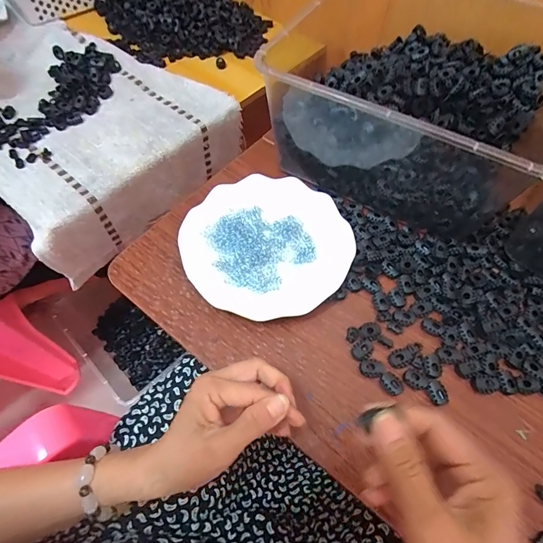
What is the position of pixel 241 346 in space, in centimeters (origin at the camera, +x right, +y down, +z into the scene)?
(-3.1, 7.7, 36.0)

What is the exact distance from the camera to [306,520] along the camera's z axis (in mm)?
449

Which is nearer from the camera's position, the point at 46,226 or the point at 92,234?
the point at 46,226

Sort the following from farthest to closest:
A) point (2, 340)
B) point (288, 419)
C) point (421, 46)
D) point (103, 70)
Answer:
point (2, 340) > point (103, 70) > point (421, 46) > point (288, 419)

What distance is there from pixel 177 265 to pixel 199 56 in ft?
1.507

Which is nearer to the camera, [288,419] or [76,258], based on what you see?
[288,419]

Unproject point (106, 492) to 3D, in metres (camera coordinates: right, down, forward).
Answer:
(-0.126, 0.168, 0.268)

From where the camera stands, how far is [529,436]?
1.052 ft

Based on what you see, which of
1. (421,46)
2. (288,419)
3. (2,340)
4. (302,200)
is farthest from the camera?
(2,340)

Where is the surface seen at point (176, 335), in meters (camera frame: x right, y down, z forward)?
(-0.099, 0.066, 0.364)

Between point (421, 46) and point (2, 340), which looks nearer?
point (421, 46)

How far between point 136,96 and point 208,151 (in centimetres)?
14.5

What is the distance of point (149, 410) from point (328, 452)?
0.753 ft

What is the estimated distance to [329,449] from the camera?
1.023ft

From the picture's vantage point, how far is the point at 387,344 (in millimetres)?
357

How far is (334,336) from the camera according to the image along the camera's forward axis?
1.212 feet

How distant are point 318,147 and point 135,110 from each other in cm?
33.6

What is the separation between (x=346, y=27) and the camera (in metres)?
0.634

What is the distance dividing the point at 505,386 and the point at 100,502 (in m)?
0.365

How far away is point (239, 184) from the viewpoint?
43.2 centimetres

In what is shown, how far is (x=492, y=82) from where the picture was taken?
0.433 meters

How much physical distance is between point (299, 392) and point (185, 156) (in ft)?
1.290

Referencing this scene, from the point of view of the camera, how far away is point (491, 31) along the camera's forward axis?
599mm
